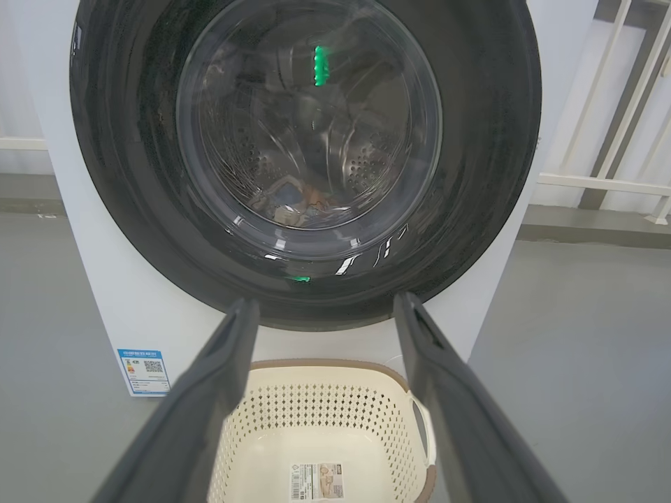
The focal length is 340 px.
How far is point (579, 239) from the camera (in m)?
1.328
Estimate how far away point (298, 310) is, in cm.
43.6
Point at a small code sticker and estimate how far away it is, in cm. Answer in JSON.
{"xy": [316, 477], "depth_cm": 48.2}
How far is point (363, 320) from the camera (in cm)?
44.3
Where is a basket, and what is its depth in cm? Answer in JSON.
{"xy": [323, 439], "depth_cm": 53.2}
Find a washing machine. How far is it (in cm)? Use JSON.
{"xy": [295, 138], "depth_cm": 39.3}
